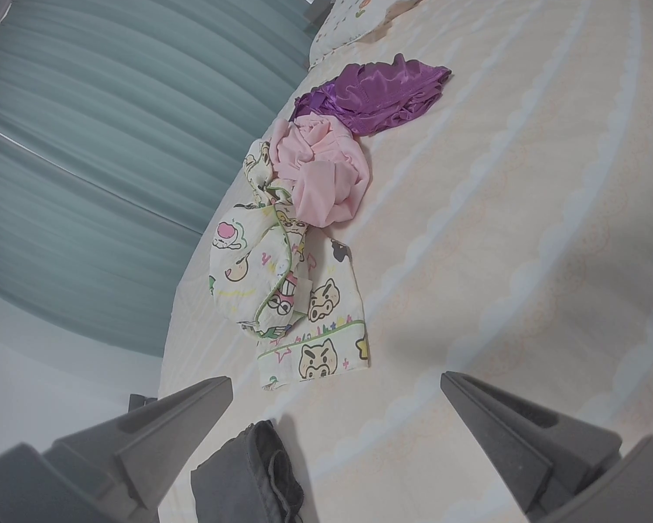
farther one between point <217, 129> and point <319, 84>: Point <217, 129>
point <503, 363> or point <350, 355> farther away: Point <350, 355>
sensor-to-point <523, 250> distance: 10.8 centimetres
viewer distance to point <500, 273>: 11.5 centimetres
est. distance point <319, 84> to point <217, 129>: 91.8 centimetres
